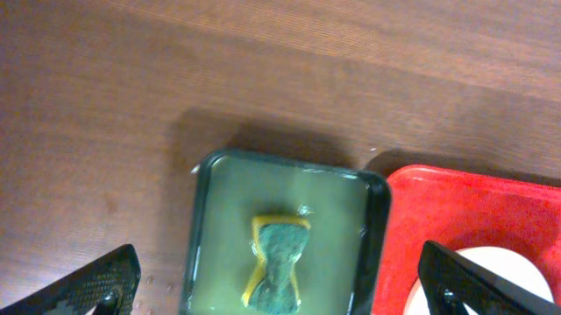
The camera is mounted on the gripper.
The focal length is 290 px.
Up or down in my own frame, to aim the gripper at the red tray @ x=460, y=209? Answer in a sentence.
You'd move down.
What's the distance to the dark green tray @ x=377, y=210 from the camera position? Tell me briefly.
Somewhere near 0.297 metres.
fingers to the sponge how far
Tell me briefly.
Estimated at 0.212 metres.
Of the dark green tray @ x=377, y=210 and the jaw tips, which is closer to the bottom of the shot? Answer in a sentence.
The jaw tips are closer to the bottom edge than the dark green tray @ x=377, y=210.
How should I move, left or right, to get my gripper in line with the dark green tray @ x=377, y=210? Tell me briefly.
Going by the photo, right.
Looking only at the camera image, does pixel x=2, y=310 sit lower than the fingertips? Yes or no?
Yes.
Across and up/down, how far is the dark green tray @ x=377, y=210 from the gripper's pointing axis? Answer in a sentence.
Go 0.100 metres right and 0.108 metres down.
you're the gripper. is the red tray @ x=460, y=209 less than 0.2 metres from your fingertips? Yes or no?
no
